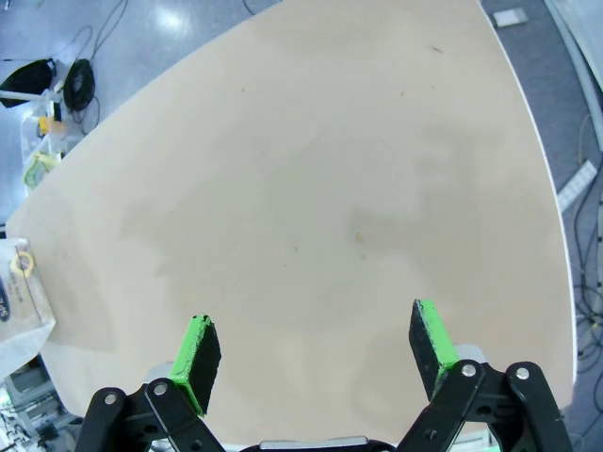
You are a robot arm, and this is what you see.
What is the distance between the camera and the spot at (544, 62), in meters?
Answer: 0.927 m
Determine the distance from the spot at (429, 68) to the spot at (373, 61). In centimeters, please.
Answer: 6.1 cm
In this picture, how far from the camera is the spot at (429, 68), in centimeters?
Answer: 31.8 cm
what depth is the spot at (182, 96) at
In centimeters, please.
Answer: 43.4 cm
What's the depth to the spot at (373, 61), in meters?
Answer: 0.338 m
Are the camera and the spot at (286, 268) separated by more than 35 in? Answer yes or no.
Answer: no
